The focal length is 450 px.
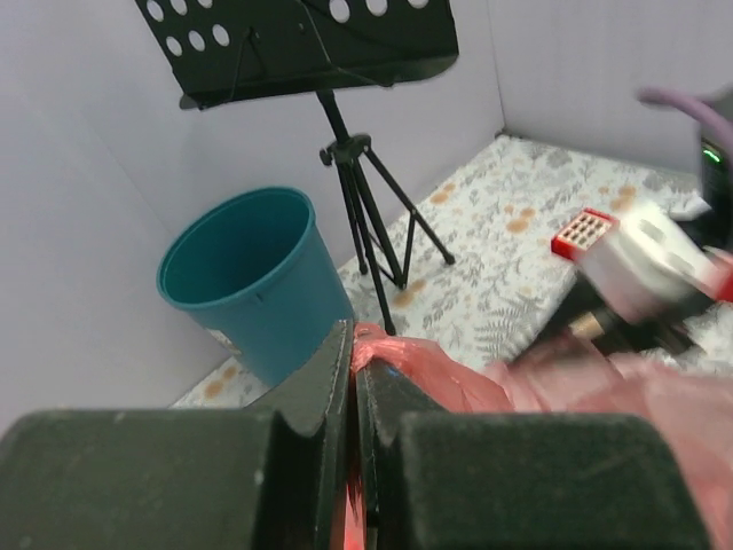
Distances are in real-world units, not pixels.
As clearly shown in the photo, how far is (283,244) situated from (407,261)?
0.217 meters

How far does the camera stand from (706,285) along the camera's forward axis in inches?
7.78

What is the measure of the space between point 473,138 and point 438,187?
15.9 centimetres

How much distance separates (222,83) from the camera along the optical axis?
579 mm

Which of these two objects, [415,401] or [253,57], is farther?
[253,57]

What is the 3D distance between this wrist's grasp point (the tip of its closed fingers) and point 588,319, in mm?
196

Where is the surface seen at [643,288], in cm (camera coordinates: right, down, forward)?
(13.3, 0.4, 20.8)

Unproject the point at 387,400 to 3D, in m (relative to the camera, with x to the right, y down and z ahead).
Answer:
(0.006, 0.022, 0.083)

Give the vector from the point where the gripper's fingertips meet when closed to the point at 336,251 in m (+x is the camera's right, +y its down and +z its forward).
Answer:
(-0.043, -0.076, 0.791)

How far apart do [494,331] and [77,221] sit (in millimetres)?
645

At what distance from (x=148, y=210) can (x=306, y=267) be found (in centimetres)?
28.5

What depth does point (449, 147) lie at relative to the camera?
1.025 meters

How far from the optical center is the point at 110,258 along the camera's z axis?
0.682 m

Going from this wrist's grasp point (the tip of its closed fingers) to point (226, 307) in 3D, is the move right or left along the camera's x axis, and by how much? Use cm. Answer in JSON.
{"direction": "left", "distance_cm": 16.1}

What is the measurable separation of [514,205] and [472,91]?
0.301 meters

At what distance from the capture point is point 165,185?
0.691m

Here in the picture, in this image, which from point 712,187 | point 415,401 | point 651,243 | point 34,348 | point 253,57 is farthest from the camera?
point 34,348

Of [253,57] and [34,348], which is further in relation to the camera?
[34,348]

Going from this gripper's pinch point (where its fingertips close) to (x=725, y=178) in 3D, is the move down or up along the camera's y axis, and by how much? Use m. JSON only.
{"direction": "up", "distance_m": 0.071}

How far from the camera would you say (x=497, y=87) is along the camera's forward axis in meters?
1.042

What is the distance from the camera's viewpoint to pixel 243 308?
565 millimetres

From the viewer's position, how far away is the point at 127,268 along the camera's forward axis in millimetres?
704

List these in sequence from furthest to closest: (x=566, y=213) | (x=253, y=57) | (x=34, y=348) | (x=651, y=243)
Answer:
(x=566, y=213) > (x=34, y=348) > (x=253, y=57) > (x=651, y=243)

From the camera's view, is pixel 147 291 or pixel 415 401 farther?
pixel 147 291

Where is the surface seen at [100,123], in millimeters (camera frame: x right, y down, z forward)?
(-353, -214, 610)

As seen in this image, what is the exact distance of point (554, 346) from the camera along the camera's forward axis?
30.6 cm

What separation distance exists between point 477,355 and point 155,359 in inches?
21.68
